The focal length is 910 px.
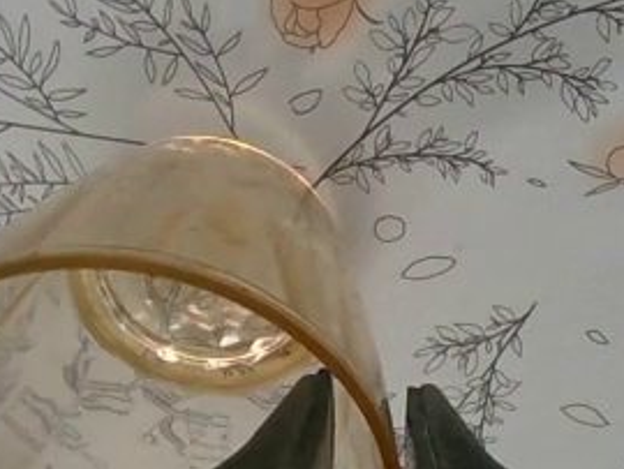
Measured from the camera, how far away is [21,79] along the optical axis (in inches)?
7.70

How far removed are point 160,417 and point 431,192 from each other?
0.229ft

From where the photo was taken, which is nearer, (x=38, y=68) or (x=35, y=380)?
(x=35, y=380)

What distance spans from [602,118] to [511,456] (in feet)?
0.242

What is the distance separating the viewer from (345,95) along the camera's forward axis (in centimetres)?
18.0

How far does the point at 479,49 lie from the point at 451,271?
0.044 meters

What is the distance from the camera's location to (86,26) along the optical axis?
0.622 ft

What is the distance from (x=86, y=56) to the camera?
19.1 centimetres

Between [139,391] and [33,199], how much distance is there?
52 millimetres

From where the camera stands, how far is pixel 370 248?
7.36 inches

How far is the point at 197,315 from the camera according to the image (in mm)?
182

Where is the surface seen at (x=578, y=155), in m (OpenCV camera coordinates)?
(0.051, -0.015, 0.173)

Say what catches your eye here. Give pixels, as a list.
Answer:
- amber glass (132,356)

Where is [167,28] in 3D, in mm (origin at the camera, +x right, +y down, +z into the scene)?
(-28, -41, 185)

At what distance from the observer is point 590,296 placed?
179mm

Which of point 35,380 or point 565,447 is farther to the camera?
point 565,447

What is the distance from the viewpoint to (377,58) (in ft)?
0.581
